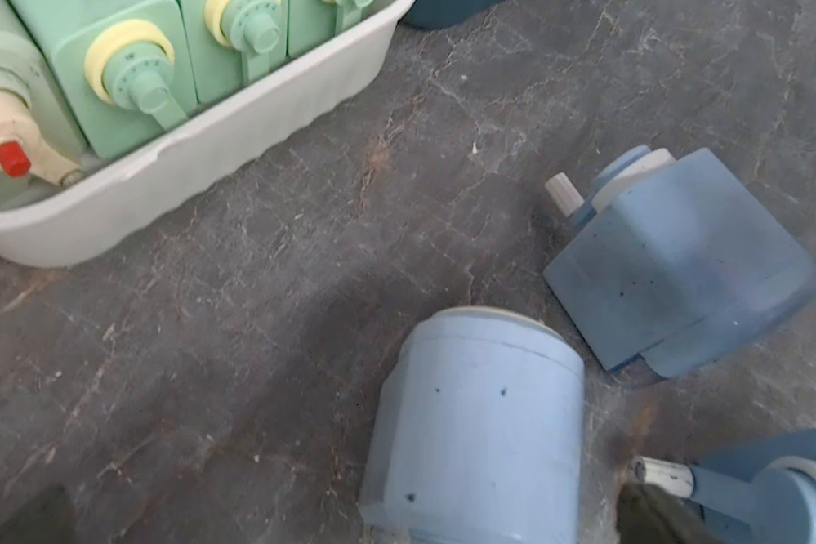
How far must the fingertips go to be at the white box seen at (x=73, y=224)? Use a full sentence.
=> Measured at the fingertips, my distance to the white box is 5.8 inches.
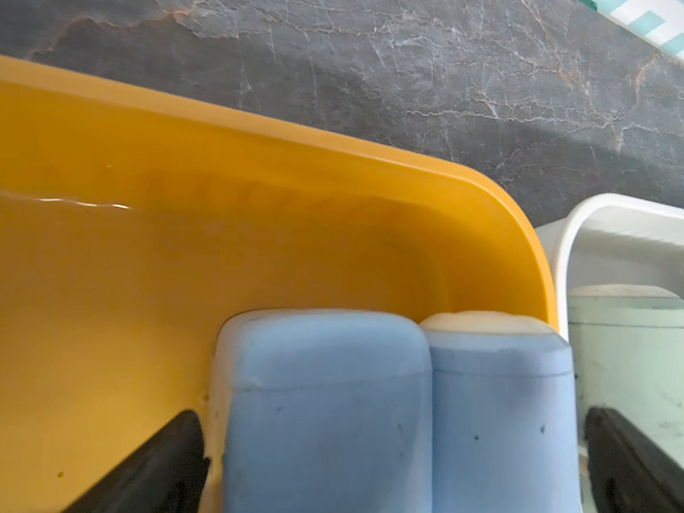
How far must the fingertips go to be at the yellow tub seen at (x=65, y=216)? Use a full sentence.
=> Measured at the fingertips, my distance to the yellow tub is 5.2 inches.
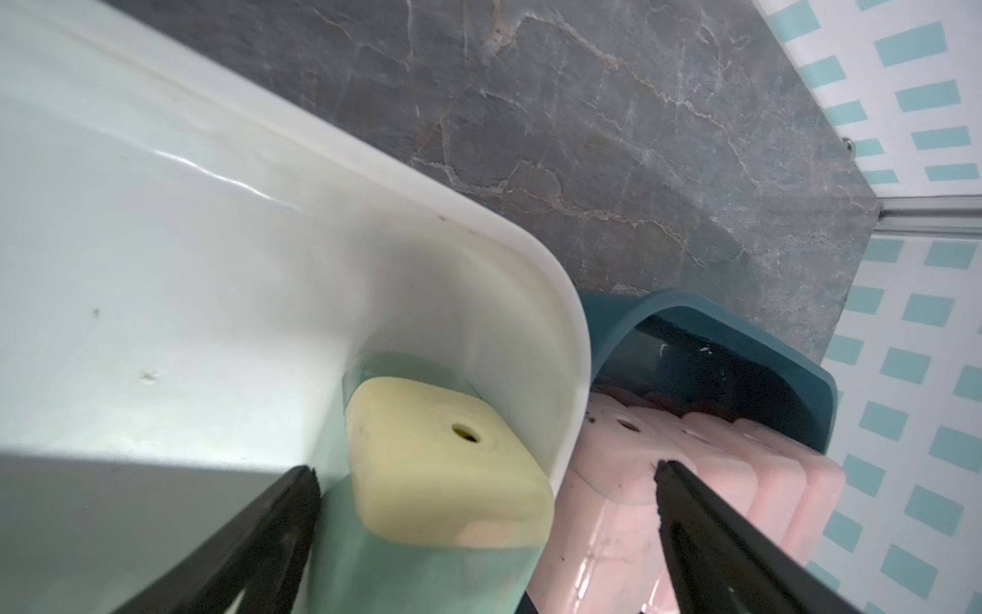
How far must the fingertips go to be at the white bin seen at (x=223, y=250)? Use a full sentence.
=> Measured at the fingertips, my distance to the white bin is 4.4 inches.
